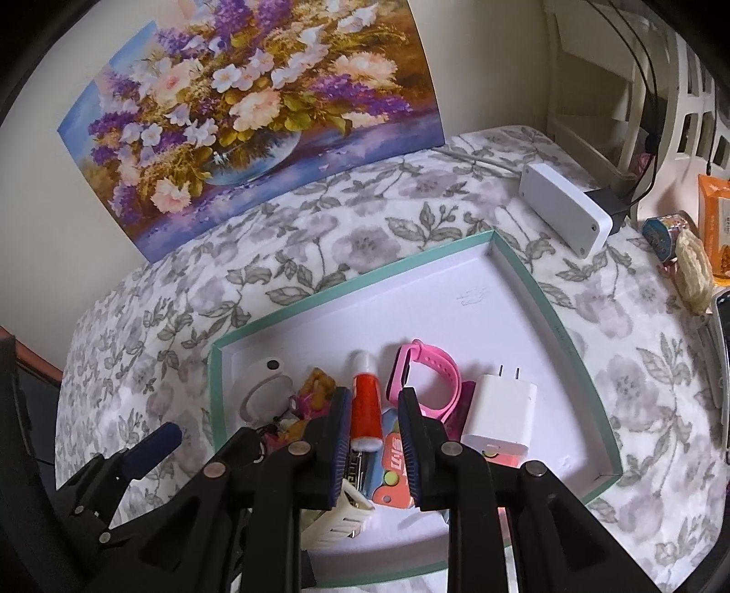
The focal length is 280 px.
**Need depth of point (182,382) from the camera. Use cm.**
I'd say 27.7 cm.

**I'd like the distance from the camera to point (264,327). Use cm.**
25.2 cm from the camera.

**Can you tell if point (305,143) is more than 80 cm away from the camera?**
nope

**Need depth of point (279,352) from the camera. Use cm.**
Maybe 25.5 cm.

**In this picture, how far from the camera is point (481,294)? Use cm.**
23.1 cm.

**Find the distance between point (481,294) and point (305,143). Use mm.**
Estimated: 315 mm.

